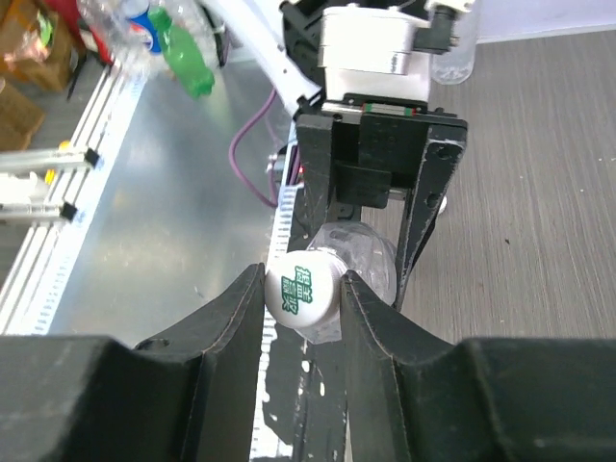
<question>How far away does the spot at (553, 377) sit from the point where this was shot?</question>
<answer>about 31 mm</answer>
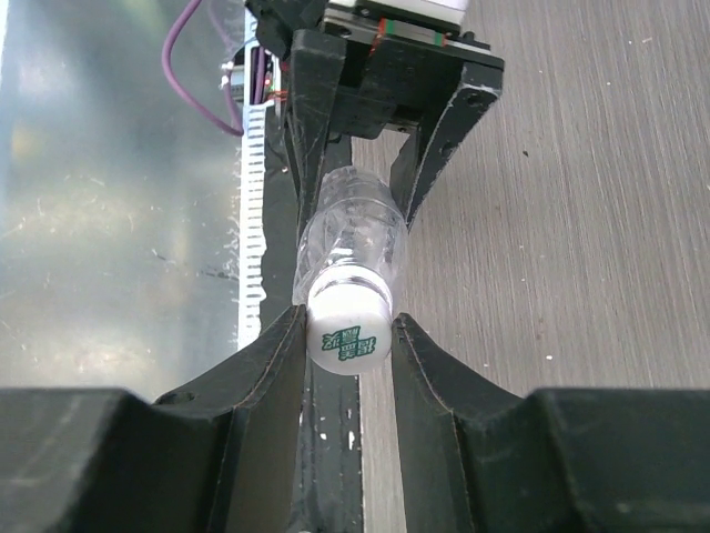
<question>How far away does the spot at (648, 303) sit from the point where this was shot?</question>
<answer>about 424 mm</answer>
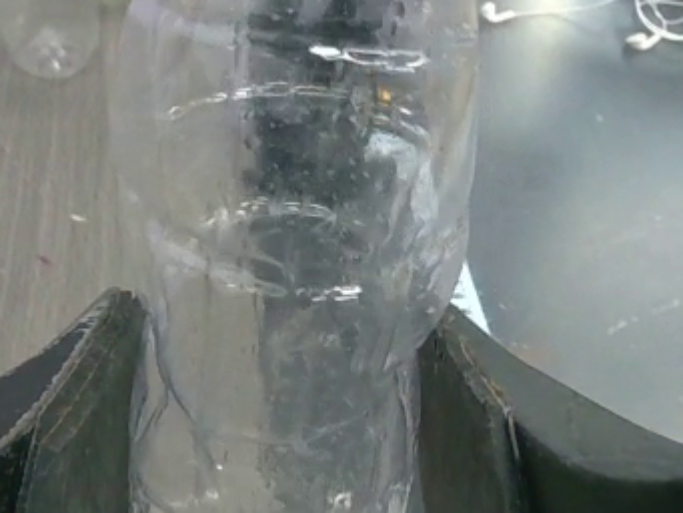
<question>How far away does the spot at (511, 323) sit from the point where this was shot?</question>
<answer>about 447 mm</answer>
